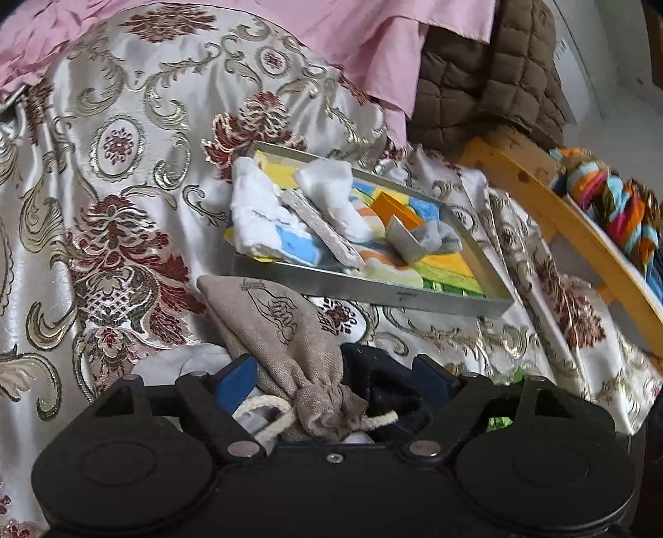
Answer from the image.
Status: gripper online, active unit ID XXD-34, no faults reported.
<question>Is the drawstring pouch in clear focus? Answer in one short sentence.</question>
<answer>Yes, the pouch is in clear focus.</answer>
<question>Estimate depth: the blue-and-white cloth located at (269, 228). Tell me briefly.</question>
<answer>Somewhere near 23 cm.</answer>
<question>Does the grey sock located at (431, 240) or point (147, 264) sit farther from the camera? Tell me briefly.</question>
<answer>The grey sock located at (431, 240) sits farther back.</answer>
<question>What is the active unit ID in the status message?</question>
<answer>XXD-34</answer>
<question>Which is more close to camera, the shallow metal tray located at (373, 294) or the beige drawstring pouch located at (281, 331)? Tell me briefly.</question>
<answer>the beige drawstring pouch</answer>
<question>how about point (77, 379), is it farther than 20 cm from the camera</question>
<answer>no</answer>
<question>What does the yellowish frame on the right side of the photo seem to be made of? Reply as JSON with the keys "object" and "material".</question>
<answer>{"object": "frame", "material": "wood"}</answer>
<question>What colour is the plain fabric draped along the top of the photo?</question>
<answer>Pink</answer>
